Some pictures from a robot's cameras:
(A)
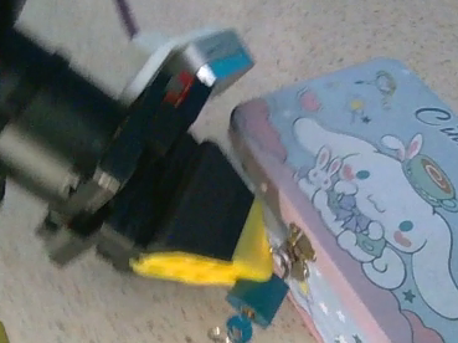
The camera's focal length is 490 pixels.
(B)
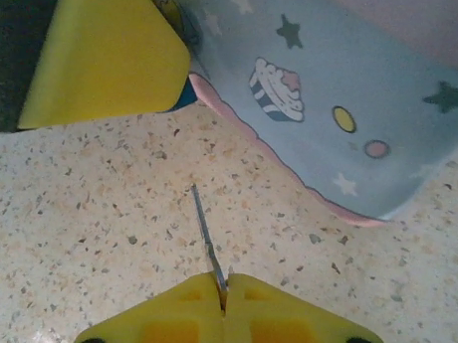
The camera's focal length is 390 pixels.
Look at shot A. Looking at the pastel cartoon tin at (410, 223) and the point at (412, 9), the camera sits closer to the pastel cartoon tin at (410, 223).
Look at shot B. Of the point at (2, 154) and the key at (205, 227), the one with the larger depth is the point at (2, 154).
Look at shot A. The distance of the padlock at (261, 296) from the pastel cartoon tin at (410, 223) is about eighty-two millimetres.
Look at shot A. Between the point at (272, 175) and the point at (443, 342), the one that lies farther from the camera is the point at (272, 175).
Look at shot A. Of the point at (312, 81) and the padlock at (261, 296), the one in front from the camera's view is the padlock at (261, 296).
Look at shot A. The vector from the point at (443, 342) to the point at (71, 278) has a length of two hundred millimetres.
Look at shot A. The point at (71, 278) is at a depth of two hundred eighty-five millimetres.
